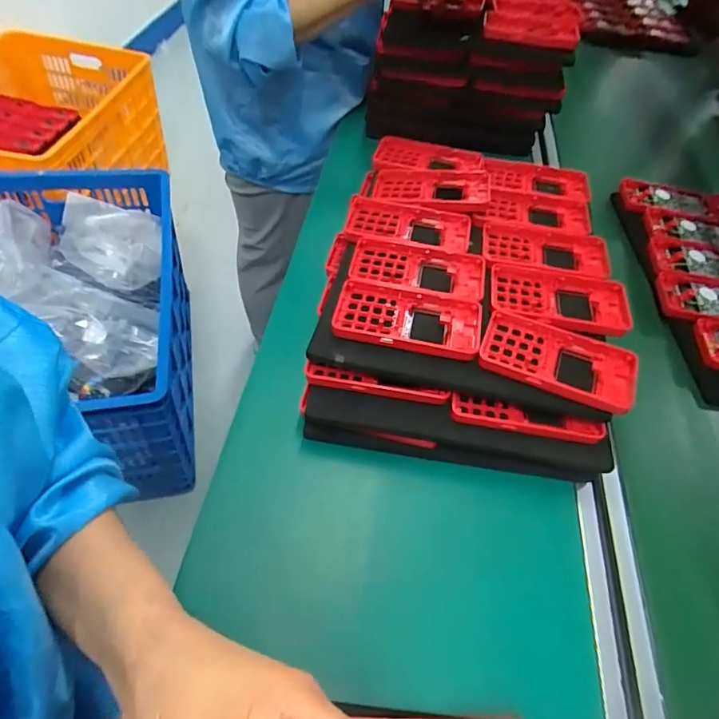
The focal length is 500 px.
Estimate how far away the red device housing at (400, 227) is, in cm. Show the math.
Edges: (346, 214), (469, 234)
Physical size ≈ 12.7 cm
Apparent size = √((469 - 346)² + (234 - 214)²) = 125 px
Depth = focal length · physical size / apparent size = 500 · 12.7 / 125 = 50.8 cm
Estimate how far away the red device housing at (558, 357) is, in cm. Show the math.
Edges: (483, 337), (636, 388)
Physical size ≈ 13.3 cm
Apparent size = √((636 - 483)² + (388 - 337)²) = 161 px
Depth = focal length · physical size / apparent size = 500 · 13.3 / 161 = 41.3 cm
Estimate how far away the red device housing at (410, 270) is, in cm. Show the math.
Edges: (351, 257), (484, 280)
Physical size ≈ 12.6 cm
Apparent size = √((484 - 351)² + (280 - 257)²) = 135 px
Depth = focal length · physical size / apparent size = 500 · 12.6 / 135 = 46.7 cm
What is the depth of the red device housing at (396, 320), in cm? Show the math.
Edges: (334, 308), (480, 334)
Physical size ≈ 12.8 cm
Apparent size = √((480 - 334)² + (334 - 308)²) = 148 px
Depth = focal length · physical size / apparent size = 500 · 12.8 / 148 = 43.2 cm
